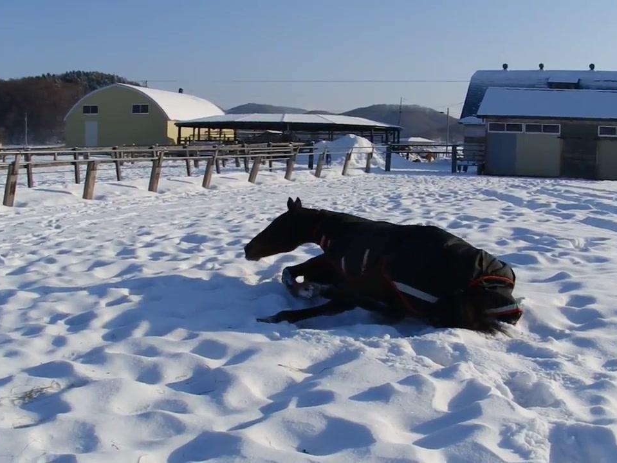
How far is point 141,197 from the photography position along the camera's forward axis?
15.2m

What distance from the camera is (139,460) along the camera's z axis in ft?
10.1

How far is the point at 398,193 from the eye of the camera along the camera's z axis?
51.7 feet

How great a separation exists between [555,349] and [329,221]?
7.19ft

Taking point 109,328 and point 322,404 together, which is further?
point 109,328

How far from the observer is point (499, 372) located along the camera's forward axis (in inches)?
158

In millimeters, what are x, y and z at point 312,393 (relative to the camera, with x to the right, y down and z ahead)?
(19, 785, 3718)

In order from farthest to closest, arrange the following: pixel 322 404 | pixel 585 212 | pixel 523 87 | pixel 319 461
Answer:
pixel 523 87 > pixel 585 212 > pixel 322 404 > pixel 319 461

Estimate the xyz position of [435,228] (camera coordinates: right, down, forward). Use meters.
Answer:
(0.85, -0.02, 5.13)

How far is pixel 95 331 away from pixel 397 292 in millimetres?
1957

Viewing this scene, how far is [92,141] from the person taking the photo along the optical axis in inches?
2136

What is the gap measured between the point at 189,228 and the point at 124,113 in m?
45.4

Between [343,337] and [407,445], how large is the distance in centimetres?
158

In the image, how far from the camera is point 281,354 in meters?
4.35

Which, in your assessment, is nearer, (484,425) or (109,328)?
(484,425)

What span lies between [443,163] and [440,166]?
219 centimetres

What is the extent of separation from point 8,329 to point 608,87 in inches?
1712

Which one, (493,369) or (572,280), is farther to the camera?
(572,280)

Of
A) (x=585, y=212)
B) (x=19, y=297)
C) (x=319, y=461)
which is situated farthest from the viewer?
(x=585, y=212)

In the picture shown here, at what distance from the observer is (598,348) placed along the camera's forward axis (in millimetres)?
4456

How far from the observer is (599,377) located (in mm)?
3943

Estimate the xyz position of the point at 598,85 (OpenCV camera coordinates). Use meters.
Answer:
(16.56, -8.34, 43.31)

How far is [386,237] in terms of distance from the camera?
5.26m
